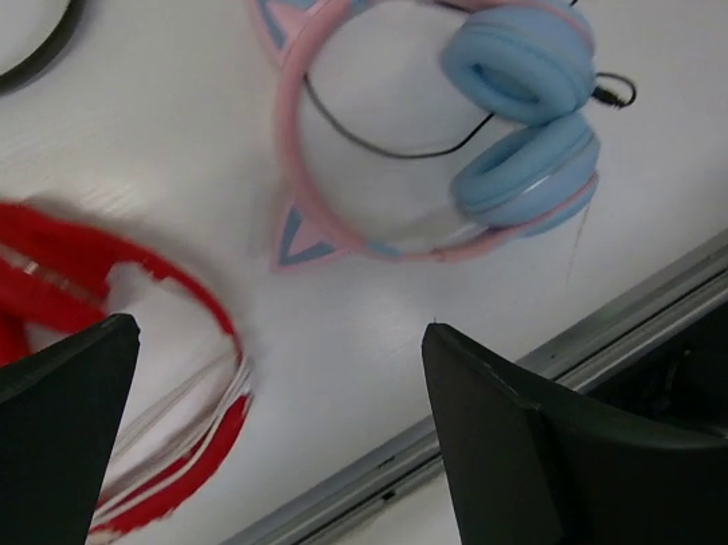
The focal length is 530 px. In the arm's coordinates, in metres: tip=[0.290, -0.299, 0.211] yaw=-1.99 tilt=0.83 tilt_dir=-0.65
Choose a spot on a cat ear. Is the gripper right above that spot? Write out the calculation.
Cat ear: at (281, 7)
Spot straight below the gripper: (213, 271)
Gap right in the image ≈ 0.036 m
Gap up in the image ≈ 0.157 m
Image right, in the arm's axes = (cos(yaw), sin(yaw)) = (cos(-1.99), sin(-1.99)) = (-0.407, -0.913)
Image up, in the arm's axes = (-sin(yaw), cos(yaw)) = (0.913, -0.407)
Move = gap right × image right + gap up × image up = 0.036 × (-0.407, -0.913) + 0.157 × (0.913, -0.407) = (0.129, -0.097) m
Target = tip + move = (0.290, -0.299) + (0.129, -0.097) = (0.419, -0.396) m
Distance to move = √(0.129² + (-0.097)²) = 0.161 m
Lined up (within 0.02 m)? 0.161 ≥ 0.02, so no
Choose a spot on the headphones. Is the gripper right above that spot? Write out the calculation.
Headphones: at (520, 57)
Spot straight below the gripper: (213, 271)
Gap right in the image ≈ 0.166 m
Gap up in the image ≈ 0.126 m
Image right, in the arm's axes = (cos(yaw), sin(yaw)) = (cos(-1.99), sin(-1.99)) = (-0.407, -0.913)
Image up, in the arm's axes = (-sin(yaw), cos(yaw)) = (0.913, -0.407)
Move = gap right × image right + gap up × image up = 0.166 × (-0.407, -0.913) + 0.126 × (0.913, -0.407) = (0.047, -0.203) m
Target = tip + move = (0.290, -0.299) + (0.047, -0.203) = (0.337, -0.502) m
Distance to move = √(0.047² + (-0.203)²) = 0.208 m
Lined up (within 0.02 m)? 0.208 ≥ 0.02, so no
